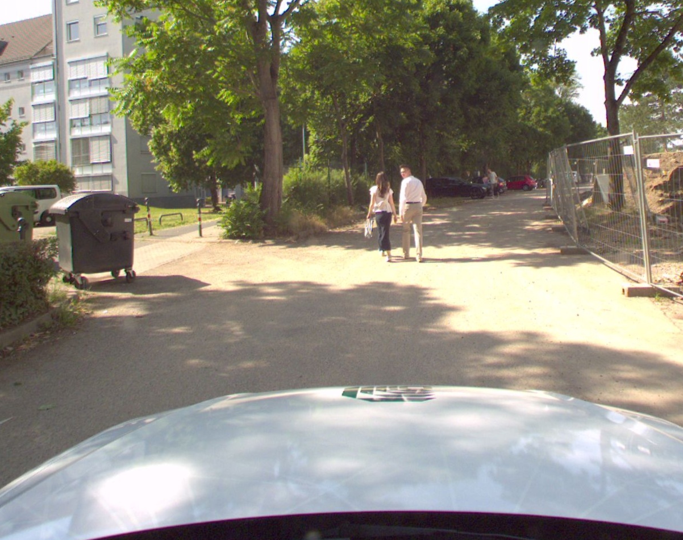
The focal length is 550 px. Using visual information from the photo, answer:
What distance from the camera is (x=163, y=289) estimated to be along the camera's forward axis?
8.52m

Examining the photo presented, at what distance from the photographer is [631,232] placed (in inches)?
462

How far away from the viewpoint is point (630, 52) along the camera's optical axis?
16684 millimetres

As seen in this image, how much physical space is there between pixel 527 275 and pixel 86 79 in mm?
44158

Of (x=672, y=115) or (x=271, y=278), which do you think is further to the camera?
(x=672, y=115)

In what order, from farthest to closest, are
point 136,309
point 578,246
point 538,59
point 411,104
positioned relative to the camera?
point 411,104 → point 538,59 → point 578,246 → point 136,309

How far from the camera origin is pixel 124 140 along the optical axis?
42197 millimetres

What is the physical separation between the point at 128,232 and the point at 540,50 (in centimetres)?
1108

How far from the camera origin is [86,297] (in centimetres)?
813

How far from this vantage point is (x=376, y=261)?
10330 mm

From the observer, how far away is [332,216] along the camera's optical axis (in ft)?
57.2

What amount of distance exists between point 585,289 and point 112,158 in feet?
139

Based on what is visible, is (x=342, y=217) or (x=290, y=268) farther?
(x=342, y=217)

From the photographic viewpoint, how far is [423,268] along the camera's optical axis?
9.44m

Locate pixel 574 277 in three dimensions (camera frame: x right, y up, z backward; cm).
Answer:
(338, -10, -788)

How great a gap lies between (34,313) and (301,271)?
13.5 feet

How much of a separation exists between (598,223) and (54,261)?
1098 centimetres

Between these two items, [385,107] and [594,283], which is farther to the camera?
[385,107]

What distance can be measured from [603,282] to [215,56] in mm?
11653

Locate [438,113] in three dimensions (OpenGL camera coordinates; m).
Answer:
(4.98, 7.80, -26.90)

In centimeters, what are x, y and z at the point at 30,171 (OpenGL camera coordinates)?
(-2187, 706, -3994)

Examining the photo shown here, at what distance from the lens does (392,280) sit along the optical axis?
27.7 ft

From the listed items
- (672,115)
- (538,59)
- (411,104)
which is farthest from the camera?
(672,115)
